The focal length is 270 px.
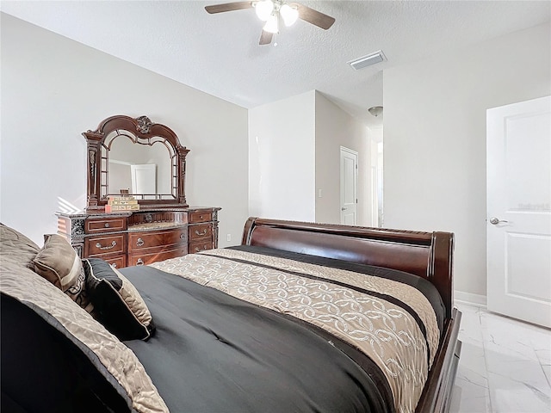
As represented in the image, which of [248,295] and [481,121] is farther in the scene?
[481,121]

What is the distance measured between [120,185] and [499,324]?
4.21 metres

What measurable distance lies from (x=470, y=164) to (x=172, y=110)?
376cm

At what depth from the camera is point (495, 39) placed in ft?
8.99

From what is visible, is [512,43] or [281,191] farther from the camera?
[281,191]

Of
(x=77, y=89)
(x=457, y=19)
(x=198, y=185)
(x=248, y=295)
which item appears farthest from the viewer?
(x=198, y=185)

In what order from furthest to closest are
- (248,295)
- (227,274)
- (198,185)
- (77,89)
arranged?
(198,185) → (77,89) → (227,274) → (248,295)

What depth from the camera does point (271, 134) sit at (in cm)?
463

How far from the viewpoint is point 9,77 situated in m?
2.53

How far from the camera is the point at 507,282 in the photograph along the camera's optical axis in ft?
8.27

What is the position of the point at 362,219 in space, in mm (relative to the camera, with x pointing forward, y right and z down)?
(5898, 1913, 292)

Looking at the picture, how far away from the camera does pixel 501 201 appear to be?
2539 millimetres

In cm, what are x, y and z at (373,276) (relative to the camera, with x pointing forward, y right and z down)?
(141, 51, 37)

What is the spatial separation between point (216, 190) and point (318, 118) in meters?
1.99

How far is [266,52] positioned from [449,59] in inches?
80.4

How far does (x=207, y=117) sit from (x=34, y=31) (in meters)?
2.09

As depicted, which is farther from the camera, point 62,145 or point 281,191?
point 281,191

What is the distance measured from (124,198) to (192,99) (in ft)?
5.99

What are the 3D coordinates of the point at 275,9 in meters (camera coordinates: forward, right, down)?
(2.11, 0.00, -1.55)

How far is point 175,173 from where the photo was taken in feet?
12.6

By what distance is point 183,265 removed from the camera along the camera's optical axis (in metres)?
1.62

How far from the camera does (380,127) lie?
20.1 feet

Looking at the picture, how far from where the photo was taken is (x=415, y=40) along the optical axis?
9.17 feet
